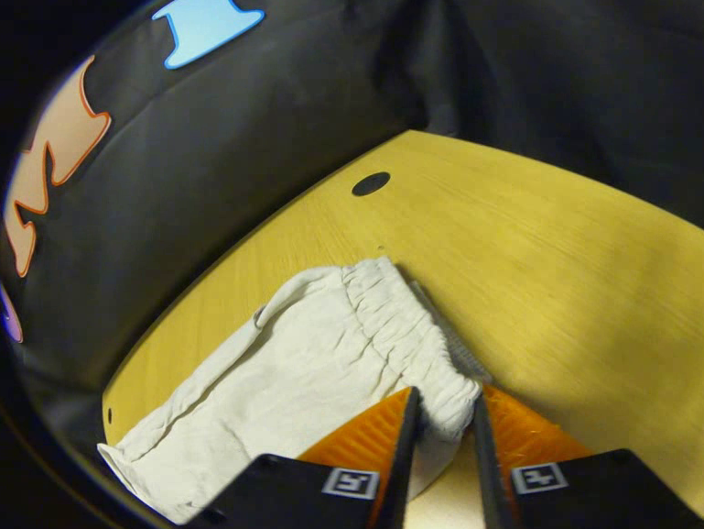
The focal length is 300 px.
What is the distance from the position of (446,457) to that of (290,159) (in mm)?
480

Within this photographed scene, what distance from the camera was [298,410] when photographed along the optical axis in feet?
0.531

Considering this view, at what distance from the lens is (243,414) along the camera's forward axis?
0.590 ft

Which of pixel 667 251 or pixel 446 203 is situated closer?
pixel 667 251

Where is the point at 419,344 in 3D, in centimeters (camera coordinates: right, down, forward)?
(3.3, 4.7, 14.3)

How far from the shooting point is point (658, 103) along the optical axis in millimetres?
182

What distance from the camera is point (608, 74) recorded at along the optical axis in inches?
9.24

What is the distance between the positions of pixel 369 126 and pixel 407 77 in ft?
0.449

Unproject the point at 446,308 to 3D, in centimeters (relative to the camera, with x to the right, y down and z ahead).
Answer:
(5.9, 3.2, 17.7)

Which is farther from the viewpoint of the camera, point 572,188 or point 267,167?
point 267,167

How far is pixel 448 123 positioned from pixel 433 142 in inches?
6.34

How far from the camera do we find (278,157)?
17.39 inches

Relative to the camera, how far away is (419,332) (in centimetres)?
14.7

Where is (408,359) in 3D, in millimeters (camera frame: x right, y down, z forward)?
(27, 56, 142)

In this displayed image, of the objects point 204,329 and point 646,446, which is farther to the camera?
point 204,329

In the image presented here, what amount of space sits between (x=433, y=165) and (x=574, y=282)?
25.9cm

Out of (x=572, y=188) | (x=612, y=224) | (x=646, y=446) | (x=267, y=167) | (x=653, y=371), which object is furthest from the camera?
(x=267, y=167)

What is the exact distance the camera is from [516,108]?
47.6cm

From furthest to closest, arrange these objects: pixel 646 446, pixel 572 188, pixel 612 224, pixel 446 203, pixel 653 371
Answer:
pixel 446 203 → pixel 572 188 → pixel 612 224 → pixel 653 371 → pixel 646 446

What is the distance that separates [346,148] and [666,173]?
1.838 ft

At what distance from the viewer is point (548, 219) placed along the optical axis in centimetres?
18.3

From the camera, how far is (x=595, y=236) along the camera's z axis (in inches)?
5.83

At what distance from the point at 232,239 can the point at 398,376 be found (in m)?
0.446
